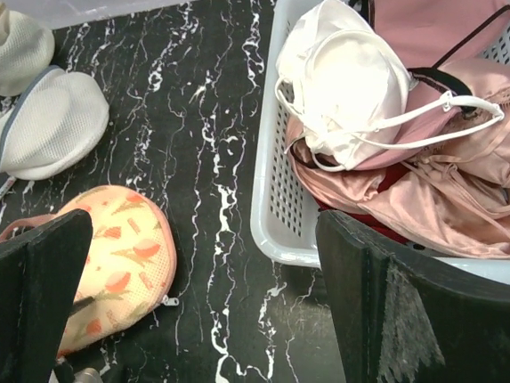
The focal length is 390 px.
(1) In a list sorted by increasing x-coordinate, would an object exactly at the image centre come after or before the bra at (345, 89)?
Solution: Before
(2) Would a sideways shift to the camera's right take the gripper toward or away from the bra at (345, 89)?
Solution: Toward
